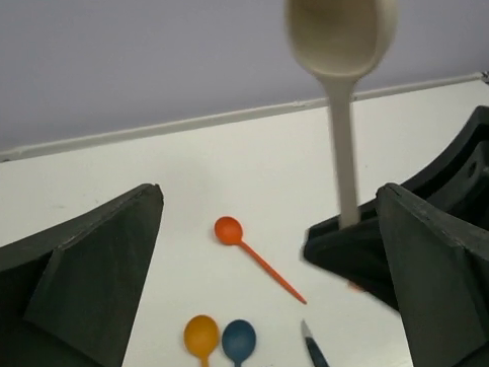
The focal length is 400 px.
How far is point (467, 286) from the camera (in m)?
0.077
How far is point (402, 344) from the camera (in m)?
0.493
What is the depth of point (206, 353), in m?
0.462
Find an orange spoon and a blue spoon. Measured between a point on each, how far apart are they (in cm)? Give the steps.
Orange spoon: at (200, 332), depth: about 47.6 cm
Blue spoon: at (238, 336), depth: about 47.5 cm
Gap in the image plane: about 4.6 cm
Depth gap = 47.6 - 47.5 = 0.1 cm
Distance = sqrt(gap in the image plane^2 + depth gap^2) = sqrt(4.6^2 + 0.1^2) = 4.6 cm
